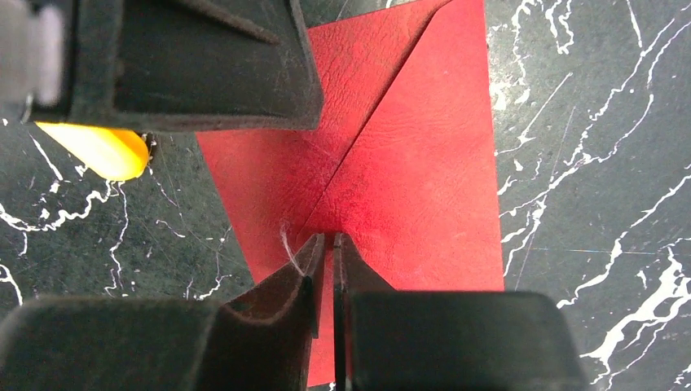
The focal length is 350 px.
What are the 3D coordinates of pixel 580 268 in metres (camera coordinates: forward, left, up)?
(0.160, -0.107, -0.032)

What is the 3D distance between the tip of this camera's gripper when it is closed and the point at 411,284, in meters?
0.044

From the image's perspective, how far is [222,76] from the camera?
0.265 feet

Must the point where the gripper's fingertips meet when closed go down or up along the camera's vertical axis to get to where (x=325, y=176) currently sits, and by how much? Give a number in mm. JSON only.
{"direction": "up", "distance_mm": 27}

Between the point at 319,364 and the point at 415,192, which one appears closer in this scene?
the point at 415,192

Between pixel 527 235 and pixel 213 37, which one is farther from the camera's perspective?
pixel 527 235

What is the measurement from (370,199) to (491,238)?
0.056 m

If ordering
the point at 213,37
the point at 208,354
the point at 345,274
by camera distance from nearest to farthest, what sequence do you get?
1. the point at 208,354
2. the point at 213,37
3. the point at 345,274

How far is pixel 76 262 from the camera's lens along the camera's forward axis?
15.8 cm

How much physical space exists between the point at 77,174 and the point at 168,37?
108mm

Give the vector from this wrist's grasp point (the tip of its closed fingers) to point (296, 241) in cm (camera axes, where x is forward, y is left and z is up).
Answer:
(0.2, 1.3, 0.0)

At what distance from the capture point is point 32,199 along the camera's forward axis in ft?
0.476

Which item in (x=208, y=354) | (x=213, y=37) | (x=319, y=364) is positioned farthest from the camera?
(x=319, y=364)

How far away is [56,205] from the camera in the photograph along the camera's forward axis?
146 millimetres

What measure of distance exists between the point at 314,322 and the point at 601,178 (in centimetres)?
12.8

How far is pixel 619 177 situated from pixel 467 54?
83 millimetres

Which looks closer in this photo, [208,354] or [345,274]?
[208,354]

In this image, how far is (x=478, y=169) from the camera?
0.457ft

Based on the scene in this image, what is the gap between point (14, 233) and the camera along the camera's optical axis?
0.497 ft

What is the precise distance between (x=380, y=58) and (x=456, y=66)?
27 millimetres

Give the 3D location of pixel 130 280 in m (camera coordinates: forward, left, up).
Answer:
(0.162, 0.099, -0.038)

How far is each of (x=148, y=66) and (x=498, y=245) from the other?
14.4 cm

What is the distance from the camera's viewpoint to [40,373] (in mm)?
29

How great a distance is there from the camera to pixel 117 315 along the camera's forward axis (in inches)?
1.28

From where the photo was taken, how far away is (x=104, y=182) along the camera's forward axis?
0.142 meters

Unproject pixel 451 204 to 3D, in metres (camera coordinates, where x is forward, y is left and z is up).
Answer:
(0.145, -0.043, -0.002)

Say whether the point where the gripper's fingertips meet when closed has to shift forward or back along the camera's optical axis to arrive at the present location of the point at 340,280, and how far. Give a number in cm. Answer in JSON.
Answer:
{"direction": "back", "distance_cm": 5.3}
